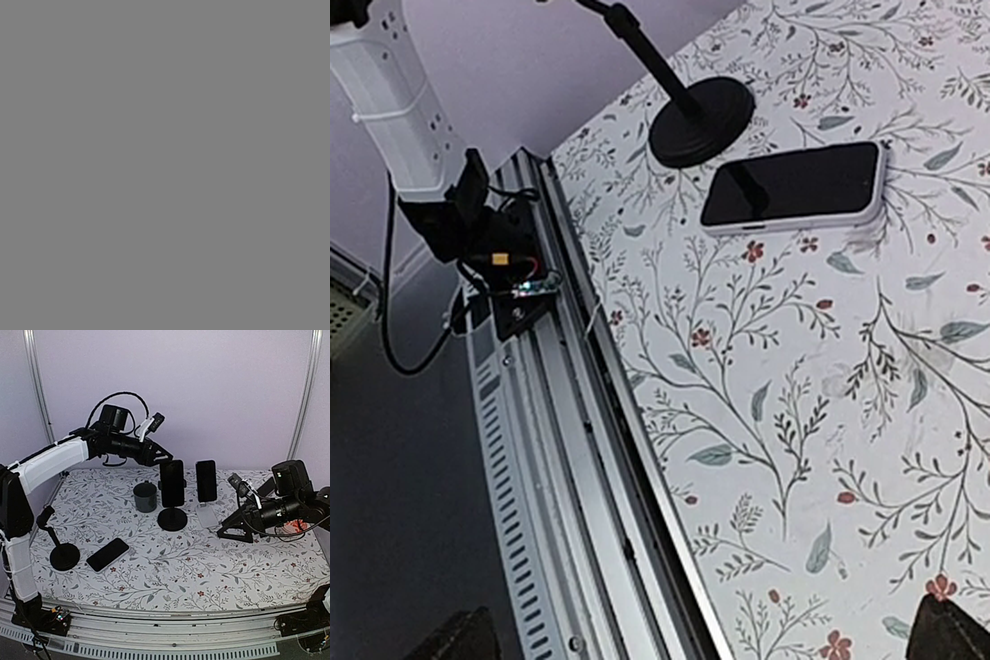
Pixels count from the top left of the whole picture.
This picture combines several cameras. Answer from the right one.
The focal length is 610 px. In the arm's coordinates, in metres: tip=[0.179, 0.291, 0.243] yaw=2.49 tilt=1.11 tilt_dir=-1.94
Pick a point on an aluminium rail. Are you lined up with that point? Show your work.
Aluminium rail: at (569, 444)
Where the gripper would land if lowered vertically: (937, 656)
Gap right in the image ≈ -0.252 m
Gap up in the image ≈ 0.182 m
Image right, in the arm's axes = (cos(yaw), sin(yaw)) = (cos(2.49), sin(2.49)) = (-0.795, 0.606)
Image up, in the arm's axes = (-sin(yaw), cos(yaw)) = (-0.606, -0.795)
Move = gap right × image right + gap up × image up = -0.252 × (-0.795, 0.606) + 0.182 × (-0.606, -0.795) = (0.090, -0.297) m
New position = tip + move = (0.179, 0.291) + (0.090, -0.297) = (0.269, -0.006) m
Distance to move = √(0.090² + (-0.297)²) = 0.310 m
Lined up (within 0.02 m)? 0.310 ≥ 0.02, so no
